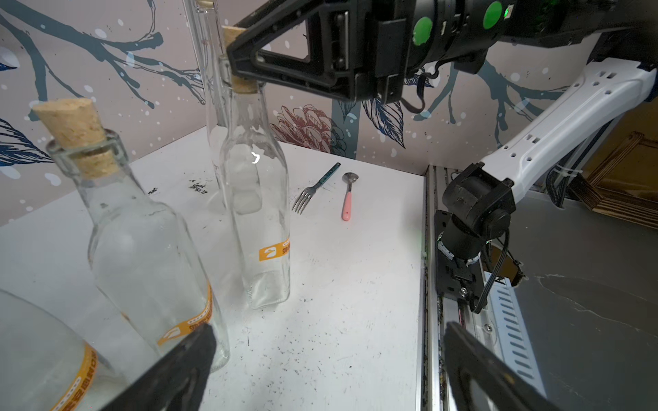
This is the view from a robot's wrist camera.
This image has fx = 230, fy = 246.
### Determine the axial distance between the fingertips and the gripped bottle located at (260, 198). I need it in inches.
4.2 in

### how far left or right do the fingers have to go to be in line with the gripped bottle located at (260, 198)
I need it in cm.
left 5.4 cm

